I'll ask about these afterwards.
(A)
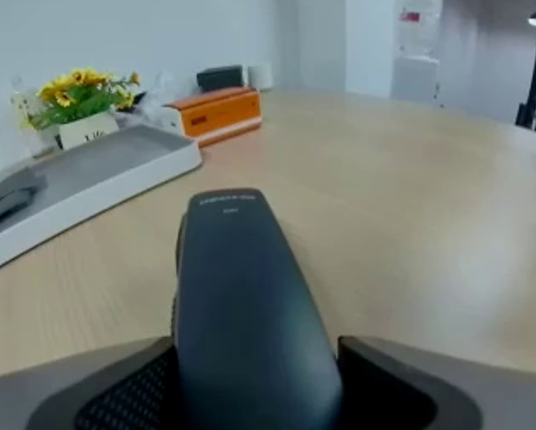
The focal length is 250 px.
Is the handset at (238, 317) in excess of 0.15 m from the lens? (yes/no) no
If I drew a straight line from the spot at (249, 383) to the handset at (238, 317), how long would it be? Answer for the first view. 0.027 m
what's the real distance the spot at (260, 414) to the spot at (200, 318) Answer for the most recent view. 0.045 m
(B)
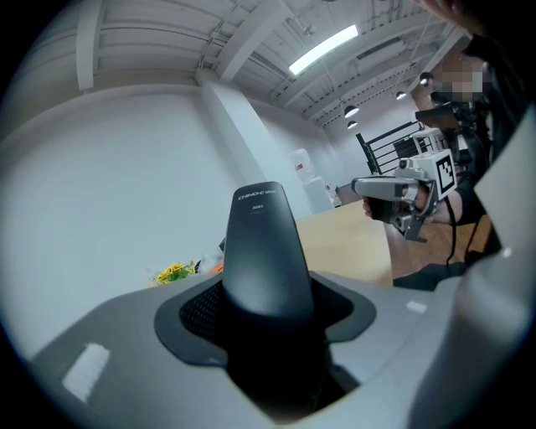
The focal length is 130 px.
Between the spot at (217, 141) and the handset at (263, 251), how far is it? 1.528 m
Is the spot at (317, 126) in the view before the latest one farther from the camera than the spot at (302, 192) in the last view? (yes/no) no
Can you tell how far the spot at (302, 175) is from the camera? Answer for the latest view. 1.857 m
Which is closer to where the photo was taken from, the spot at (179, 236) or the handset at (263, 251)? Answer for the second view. the handset at (263, 251)
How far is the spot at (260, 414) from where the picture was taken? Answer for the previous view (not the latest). 0.075 m
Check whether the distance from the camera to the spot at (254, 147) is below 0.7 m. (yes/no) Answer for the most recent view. no
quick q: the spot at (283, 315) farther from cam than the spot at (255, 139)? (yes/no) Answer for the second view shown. no
